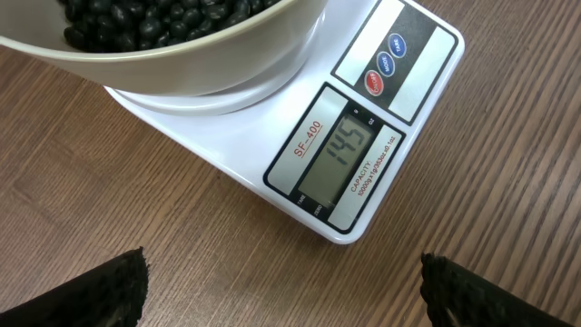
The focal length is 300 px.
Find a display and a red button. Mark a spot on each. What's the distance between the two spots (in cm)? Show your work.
Display: pixel (328, 175), depth: about 16.1 cm
Red button: pixel (374, 81), depth: about 17.2 cm
Gap in the image plane: about 6.2 cm
Depth gap = 17.2 - 16.1 = 1.1 cm
Distance = sqrt(gap in the image plane^2 + depth gap^2) = sqrt(6.2^2 + 1.1^2) = 6.3 cm
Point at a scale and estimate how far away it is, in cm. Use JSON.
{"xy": [307, 132], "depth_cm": 16.3}
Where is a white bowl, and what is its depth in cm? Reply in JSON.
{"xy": [198, 67], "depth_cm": 9.6}
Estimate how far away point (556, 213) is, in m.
0.18
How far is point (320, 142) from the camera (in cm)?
16.3
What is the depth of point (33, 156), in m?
0.18
